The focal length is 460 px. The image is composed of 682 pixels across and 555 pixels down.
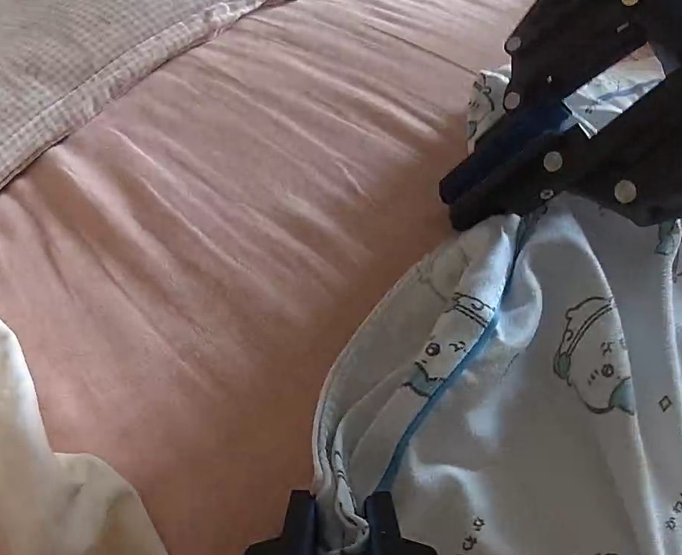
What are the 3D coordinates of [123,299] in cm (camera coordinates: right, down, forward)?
(-8.5, 0.5, 16.7)

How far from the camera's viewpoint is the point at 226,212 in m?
0.188

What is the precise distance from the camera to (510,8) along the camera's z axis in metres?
0.318

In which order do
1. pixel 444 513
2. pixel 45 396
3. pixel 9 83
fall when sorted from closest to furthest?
pixel 444 513 < pixel 45 396 < pixel 9 83

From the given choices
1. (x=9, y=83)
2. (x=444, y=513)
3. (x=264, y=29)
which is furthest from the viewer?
(x=264, y=29)

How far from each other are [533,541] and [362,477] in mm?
52

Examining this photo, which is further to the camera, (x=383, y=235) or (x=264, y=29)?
(x=264, y=29)

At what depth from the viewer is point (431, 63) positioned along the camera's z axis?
9.84 inches

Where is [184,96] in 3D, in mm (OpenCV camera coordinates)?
(-87, -108, 241)

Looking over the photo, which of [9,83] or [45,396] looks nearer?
[45,396]

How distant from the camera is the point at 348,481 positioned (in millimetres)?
111

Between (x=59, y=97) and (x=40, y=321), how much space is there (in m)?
0.147

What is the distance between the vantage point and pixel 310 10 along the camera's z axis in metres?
0.293

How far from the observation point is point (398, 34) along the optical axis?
271mm

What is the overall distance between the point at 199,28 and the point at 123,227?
159mm

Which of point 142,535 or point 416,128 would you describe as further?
point 416,128

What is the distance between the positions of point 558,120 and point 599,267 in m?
0.051

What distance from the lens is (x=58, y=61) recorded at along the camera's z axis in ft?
0.727

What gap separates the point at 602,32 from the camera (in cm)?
11.8

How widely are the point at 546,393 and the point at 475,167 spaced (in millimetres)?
79

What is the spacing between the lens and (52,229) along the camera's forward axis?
0.193m

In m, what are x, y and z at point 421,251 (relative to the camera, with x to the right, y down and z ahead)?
(0.030, -0.010, 0.172)

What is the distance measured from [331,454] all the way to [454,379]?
40 millimetres
